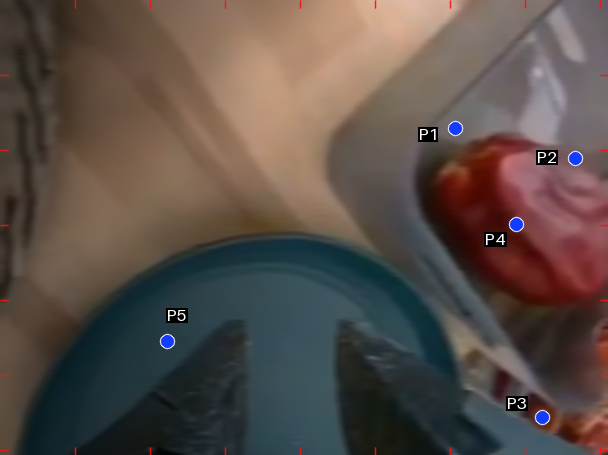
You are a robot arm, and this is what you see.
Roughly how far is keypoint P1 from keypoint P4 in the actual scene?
6.6cm

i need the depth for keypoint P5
23.8cm

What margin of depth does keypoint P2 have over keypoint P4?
7.8cm

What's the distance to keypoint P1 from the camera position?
28.4cm

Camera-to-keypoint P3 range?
26.0cm

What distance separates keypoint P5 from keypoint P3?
16.8cm

